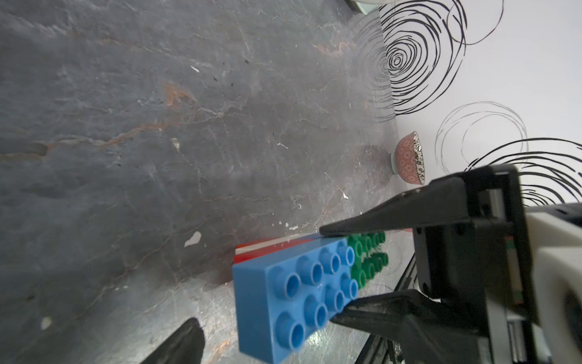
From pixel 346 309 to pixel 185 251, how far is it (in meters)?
0.10

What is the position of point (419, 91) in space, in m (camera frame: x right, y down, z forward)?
(0.371, -0.243, 0.660)

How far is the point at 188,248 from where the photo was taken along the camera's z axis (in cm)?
13.6

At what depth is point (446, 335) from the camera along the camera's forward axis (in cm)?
10.8

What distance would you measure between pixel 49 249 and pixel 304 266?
0.332 feet

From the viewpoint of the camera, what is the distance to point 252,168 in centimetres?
18.7

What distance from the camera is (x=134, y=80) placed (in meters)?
0.13

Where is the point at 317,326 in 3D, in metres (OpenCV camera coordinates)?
(0.010, 0.053, 0.089)

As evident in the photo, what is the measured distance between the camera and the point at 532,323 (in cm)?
10.3

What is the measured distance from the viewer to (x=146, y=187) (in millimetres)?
125

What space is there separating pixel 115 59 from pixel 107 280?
4.01 inches

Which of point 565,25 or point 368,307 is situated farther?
point 565,25

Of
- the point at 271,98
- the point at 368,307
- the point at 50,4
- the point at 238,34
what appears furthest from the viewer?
the point at 271,98

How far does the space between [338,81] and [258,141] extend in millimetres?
220

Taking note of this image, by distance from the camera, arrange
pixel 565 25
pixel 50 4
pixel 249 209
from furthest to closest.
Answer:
pixel 565 25 → pixel 249 209 → pixel 50 4

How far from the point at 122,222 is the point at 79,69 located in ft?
0.22

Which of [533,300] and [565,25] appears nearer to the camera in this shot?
[533,300]

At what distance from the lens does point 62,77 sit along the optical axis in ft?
0.35

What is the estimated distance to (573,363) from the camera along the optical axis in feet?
0.24

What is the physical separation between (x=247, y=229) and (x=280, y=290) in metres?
0.10

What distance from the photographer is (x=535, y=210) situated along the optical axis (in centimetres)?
13.1

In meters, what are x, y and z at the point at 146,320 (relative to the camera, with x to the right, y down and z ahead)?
(-0.071, 0.064, 0.115)

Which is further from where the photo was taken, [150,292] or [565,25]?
[565,25]
